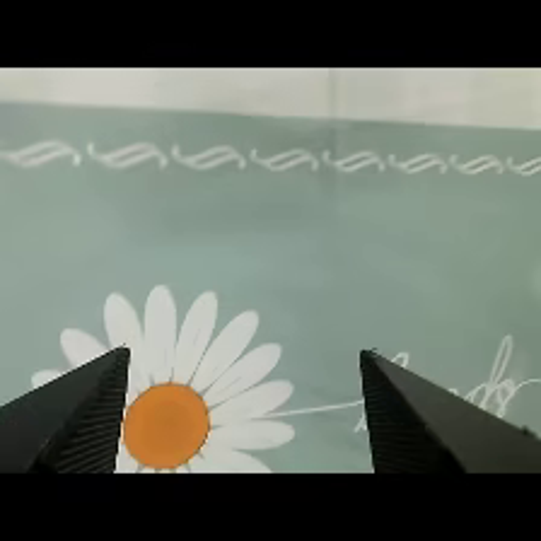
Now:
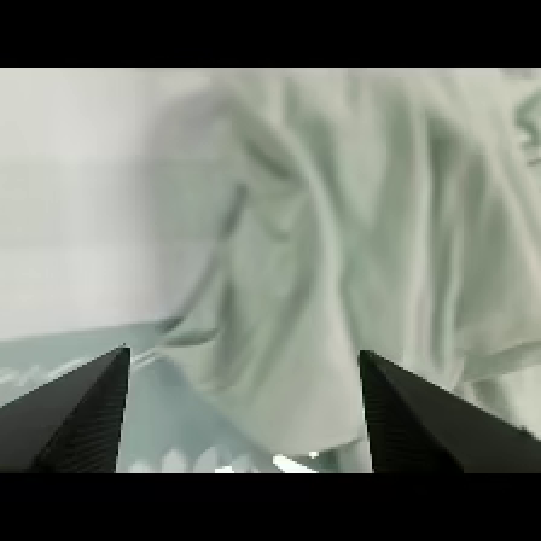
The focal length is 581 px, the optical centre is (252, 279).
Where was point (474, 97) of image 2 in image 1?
out of view
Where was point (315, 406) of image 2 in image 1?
[347, 259]
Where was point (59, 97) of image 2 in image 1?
out of view
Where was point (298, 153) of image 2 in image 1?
out of view
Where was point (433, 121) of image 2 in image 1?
out of view
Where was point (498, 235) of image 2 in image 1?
out of view
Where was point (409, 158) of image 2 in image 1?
out of view
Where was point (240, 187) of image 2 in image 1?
out of view
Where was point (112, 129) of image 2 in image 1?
out of view
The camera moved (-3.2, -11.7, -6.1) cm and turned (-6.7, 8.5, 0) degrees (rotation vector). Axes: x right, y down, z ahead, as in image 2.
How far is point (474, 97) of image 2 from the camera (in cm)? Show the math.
Match in image 1: out of view, so can't triangulate
Depth by eye ≈ 34.8 cm
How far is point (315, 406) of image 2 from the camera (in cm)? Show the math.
Match in image 1: (347, 259)
Lens distortion: small
Without the rotation = (347, 259) rotated by (6.7, -8.5, 0) degrees = (260, 191)
Disparity in y = 191 - 406 = -215 px
Pixels from centre = 191 - 279 = -88 px
Depth = (focal length · move down - pixels from centre · move ahead) / disparity = (581 · (-11.7) - (-88) · (-6.1)) / (-215) = (-6797.7 - 536.8) / (-215) = -7334.5 / (-215) = 34.1 cm
